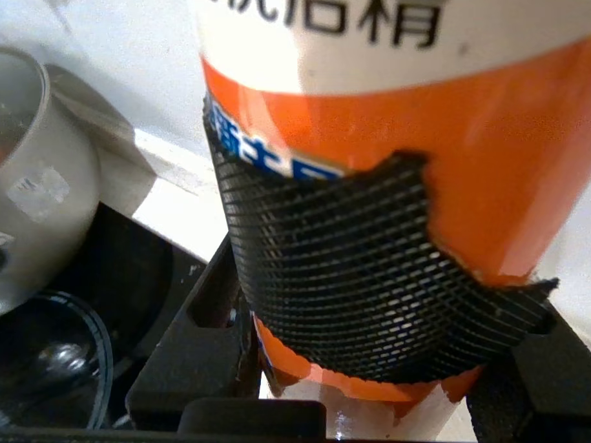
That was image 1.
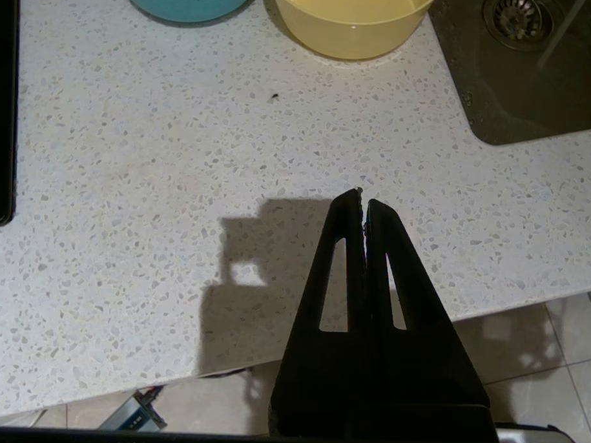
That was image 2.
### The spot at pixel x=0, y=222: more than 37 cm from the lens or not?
Nope

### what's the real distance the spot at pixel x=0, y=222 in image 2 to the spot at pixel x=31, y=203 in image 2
Looks like 1.9 cm.

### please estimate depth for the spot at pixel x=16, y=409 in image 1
About 31.3 cm from the camera.

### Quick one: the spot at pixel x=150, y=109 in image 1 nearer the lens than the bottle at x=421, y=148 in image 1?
Nope

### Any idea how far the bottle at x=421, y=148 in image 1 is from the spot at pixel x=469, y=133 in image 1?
About 0.5 cm apart.

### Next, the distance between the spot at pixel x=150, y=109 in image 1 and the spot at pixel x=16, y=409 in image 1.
Just about 25.6 cm.

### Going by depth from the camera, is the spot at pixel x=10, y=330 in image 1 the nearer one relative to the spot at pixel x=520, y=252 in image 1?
Nope

